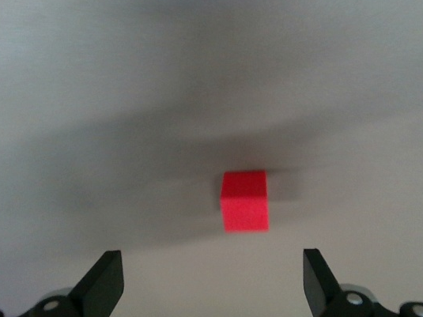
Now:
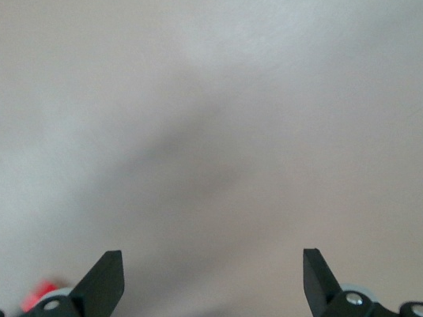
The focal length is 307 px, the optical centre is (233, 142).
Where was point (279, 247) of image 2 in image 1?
hidden
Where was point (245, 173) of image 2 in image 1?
[27, 173]
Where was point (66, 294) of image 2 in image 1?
on the gripper
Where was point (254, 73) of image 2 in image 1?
[29, 5]
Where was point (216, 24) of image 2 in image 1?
out of view
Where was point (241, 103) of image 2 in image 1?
[7, 58]
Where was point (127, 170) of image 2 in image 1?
out of view
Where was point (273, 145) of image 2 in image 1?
[72, 144]
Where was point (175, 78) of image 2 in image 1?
out of view
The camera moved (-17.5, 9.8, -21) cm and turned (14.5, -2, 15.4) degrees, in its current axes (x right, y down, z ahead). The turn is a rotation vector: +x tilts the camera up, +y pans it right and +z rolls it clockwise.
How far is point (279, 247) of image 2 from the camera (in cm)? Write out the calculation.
Match in image 1: hidden, so can't triangulate
Estimated depth ≈ 50.7 cm
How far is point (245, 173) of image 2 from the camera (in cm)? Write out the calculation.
Match in image 1: (27, 173)
Lens distortion: small
Without the rotation = (27, 173) rotated by (-14.5, 2, -15.4) degrees = (53, 310)
Disparity in x = 53 − 245 = -192 px
Pixels from centre = 53 − 233 = -180 px
Depth = (focal length × move right − pixels from centre × move ahead) ÷ disparity = (307 × (-17.5) − (-180) × (-21)) ÷ (-192) = (-5372.5 − 3780) ÷ (-192) = -9152.5 ÷ (-192) = 47.7 cm
